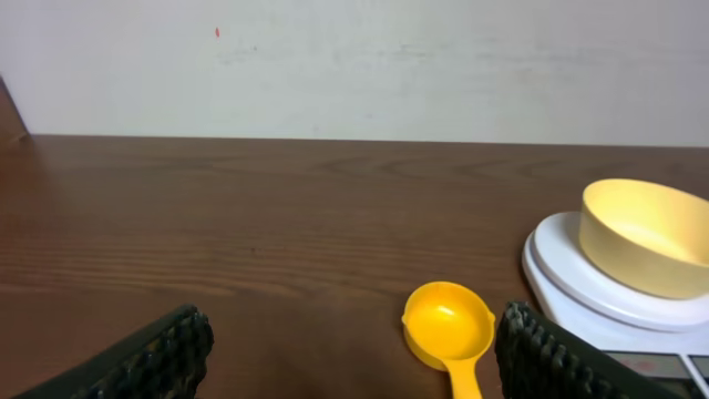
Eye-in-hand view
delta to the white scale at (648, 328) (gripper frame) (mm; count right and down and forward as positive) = (215, 129, 125)
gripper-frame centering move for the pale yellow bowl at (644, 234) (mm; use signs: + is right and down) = (256, 95)
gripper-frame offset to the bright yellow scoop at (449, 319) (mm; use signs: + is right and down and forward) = (72, 137, 143)
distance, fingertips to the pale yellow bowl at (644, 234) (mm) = 341
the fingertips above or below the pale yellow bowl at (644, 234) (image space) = below
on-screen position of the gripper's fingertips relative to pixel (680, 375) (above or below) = above
